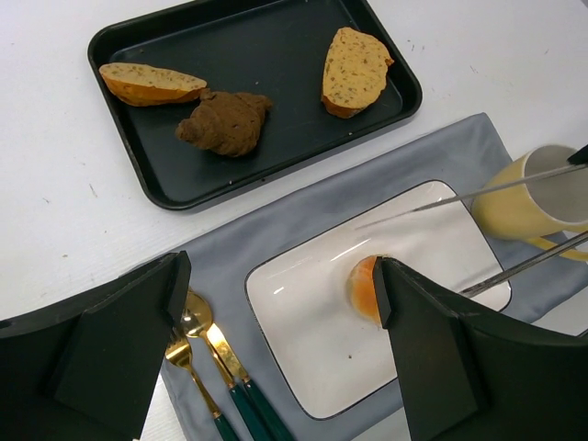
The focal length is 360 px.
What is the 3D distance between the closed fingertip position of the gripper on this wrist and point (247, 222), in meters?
0.23

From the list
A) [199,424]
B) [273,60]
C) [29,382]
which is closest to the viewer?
[29,382]

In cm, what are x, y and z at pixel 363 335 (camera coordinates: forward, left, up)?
(35.2, -6.8, -10.9)

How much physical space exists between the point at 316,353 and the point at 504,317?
0.907ft

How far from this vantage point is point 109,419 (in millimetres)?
95

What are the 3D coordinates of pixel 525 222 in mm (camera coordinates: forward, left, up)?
(341, -221, 1)

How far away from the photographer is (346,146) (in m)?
0.42

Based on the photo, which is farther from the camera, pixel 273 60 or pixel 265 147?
pixel 273 60

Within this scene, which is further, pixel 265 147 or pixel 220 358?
pixel 265 147

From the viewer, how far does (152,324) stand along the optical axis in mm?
121

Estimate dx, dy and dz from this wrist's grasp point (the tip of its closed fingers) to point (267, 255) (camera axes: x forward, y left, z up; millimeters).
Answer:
(220, 21, -16)

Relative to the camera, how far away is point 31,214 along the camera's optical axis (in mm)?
363

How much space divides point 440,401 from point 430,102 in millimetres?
440

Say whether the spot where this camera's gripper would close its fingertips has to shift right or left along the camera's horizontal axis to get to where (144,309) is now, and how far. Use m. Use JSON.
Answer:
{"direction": "left", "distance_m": 0.042}

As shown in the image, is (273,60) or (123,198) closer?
(123,198)

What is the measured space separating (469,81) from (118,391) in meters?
0.52

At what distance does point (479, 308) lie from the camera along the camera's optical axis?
91 mm

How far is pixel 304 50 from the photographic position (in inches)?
17.90

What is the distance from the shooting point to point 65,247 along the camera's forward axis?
0.36m

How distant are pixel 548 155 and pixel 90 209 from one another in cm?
46.2

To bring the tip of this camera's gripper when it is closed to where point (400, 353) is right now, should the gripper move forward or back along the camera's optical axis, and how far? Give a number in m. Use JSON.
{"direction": "back", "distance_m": 0.028}

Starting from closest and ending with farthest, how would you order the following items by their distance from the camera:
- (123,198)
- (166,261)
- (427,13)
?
(166,261) → (123,198) → (427,13)

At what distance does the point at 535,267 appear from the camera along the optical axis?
15.89 inches

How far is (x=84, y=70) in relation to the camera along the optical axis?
0.41 meters

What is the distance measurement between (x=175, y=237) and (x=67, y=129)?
0.17 m

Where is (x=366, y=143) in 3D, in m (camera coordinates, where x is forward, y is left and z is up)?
(0.429, -0.086, 0.095)

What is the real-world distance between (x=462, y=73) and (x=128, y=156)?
16.96 inches
